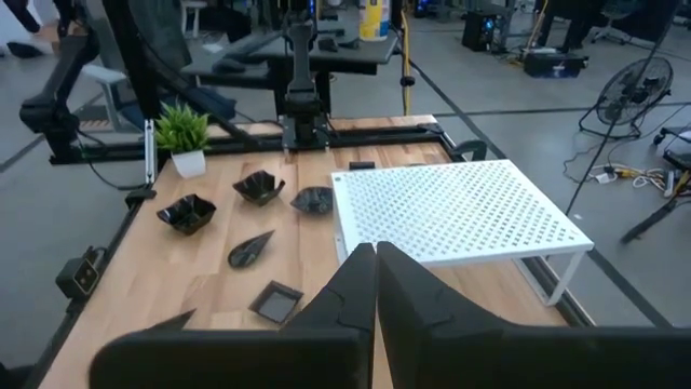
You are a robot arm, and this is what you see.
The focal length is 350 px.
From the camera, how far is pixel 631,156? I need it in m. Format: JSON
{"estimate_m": 2.561}
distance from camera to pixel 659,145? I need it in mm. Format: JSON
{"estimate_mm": 2677}
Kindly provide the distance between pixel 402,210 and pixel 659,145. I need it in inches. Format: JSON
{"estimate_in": 127.3}
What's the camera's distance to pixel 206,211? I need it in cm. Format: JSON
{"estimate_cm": 67.2}
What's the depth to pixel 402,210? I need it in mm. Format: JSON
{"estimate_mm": 502}
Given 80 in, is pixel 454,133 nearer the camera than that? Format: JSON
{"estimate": false}
